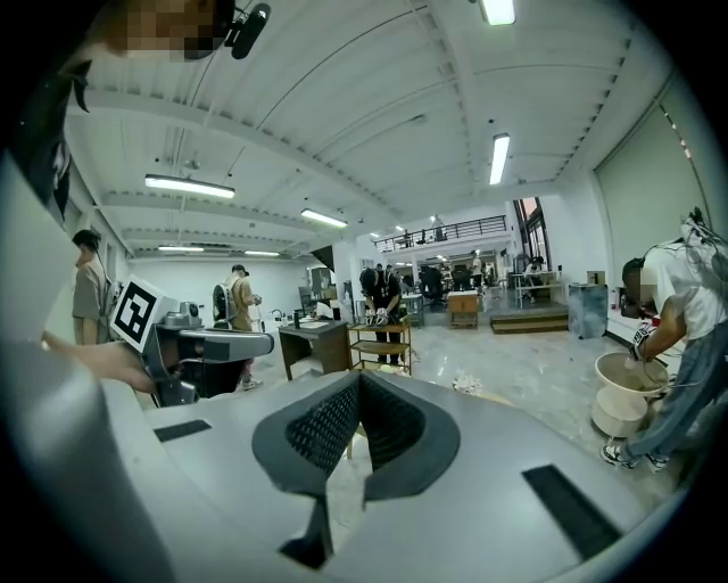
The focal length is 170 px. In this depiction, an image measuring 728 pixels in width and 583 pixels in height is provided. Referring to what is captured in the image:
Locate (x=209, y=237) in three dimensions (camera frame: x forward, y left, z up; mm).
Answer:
(3532, 4019, 1315)

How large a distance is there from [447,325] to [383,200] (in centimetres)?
309.9

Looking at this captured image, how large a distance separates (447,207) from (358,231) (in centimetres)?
239.2

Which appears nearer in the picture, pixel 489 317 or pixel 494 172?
pixel 494 172

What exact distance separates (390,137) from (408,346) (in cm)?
245.2

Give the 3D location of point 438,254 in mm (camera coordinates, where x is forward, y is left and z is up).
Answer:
(5255, -2456, 1071)

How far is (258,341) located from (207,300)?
6.310 m

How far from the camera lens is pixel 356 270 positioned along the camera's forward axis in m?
4.810

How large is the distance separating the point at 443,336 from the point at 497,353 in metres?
1.158

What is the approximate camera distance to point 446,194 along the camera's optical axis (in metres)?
3.072

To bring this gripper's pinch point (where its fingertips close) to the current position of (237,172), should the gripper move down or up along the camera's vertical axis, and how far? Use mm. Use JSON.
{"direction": "up", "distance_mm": 1644}

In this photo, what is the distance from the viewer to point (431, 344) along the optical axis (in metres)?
2.791

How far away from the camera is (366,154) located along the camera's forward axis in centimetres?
194.0

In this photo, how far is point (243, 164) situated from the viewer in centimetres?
168.9

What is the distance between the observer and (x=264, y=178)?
6.845ft

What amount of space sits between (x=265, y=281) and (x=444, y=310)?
17.729 ft

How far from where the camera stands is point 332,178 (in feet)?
7.157

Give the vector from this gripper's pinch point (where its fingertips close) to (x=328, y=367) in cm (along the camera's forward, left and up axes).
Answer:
(157.6, 35.6, -78.2)

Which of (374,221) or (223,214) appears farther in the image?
(374,221)

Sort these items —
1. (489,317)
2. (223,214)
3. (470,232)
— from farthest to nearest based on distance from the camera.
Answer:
(470,232)
(489,317)
(223,214)

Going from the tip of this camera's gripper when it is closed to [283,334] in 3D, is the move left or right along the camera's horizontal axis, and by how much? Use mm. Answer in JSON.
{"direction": "left", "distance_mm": 1004}

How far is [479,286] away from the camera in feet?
16.221

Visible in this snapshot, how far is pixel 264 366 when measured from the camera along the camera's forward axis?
8.222ft

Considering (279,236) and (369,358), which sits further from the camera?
(279,236)

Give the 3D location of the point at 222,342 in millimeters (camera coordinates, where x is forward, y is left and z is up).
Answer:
(139, 140, -55)

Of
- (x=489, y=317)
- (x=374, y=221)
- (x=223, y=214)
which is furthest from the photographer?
(x=374, y=221)

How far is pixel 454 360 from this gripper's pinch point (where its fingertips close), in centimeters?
253.3
